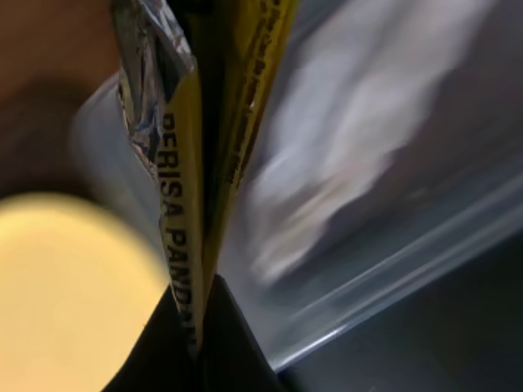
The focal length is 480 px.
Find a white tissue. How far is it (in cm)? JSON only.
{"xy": [379, 55], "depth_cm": 25.6}
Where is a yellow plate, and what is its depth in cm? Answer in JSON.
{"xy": [46, 282], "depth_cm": 30.2}
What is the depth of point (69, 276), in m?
0.30
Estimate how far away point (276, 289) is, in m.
0.27
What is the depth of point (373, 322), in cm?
26.1
